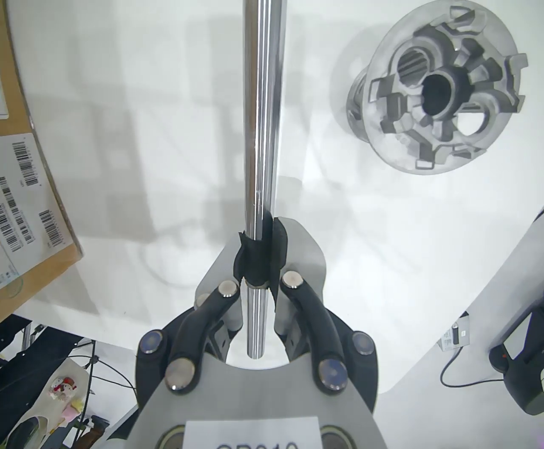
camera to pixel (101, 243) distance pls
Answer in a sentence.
The camera is 18.7 centimetres from pixel (101, 243).
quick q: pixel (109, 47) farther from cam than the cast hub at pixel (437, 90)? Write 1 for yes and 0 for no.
1
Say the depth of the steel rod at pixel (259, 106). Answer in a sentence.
That's 7.9 centimetres.
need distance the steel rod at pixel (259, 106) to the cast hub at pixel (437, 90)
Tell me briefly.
roughly 6.5 centimetres
